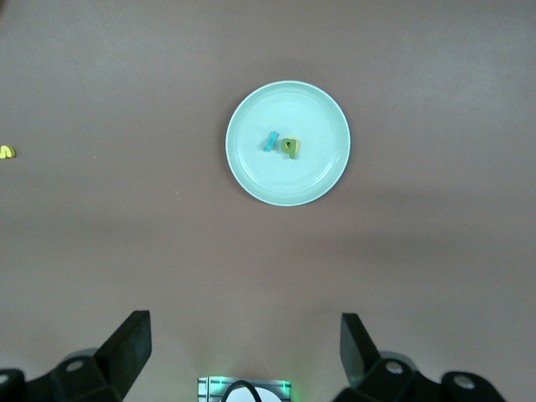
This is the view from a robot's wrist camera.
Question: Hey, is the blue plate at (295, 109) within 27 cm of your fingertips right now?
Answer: no

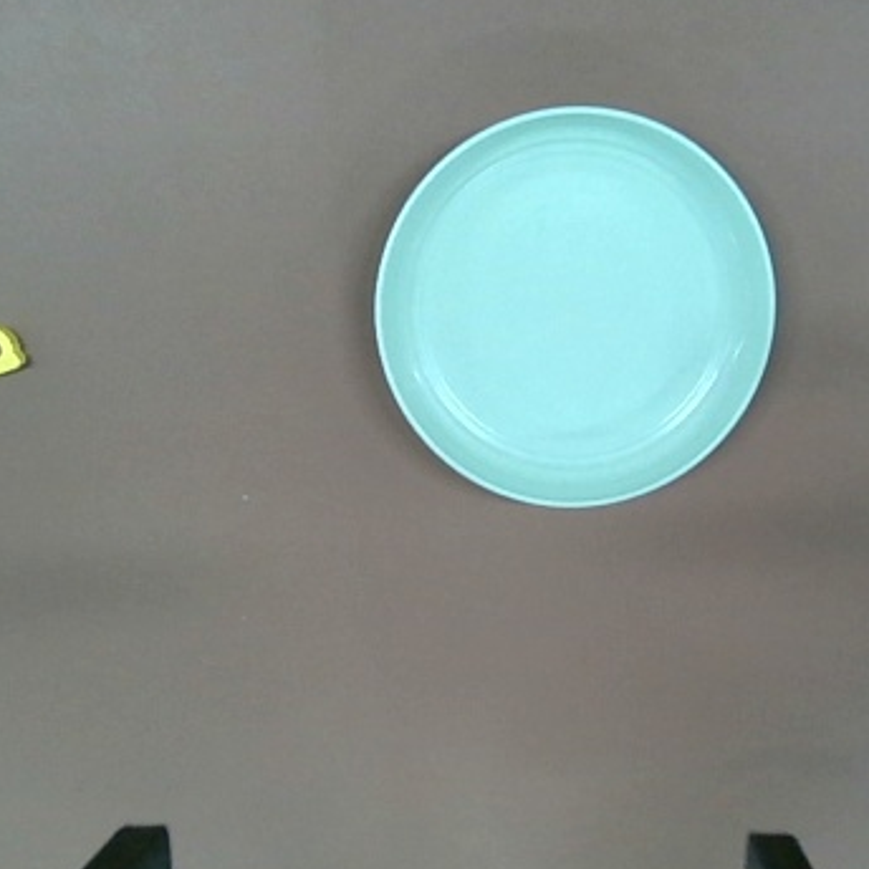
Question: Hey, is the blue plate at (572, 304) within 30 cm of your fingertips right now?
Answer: no

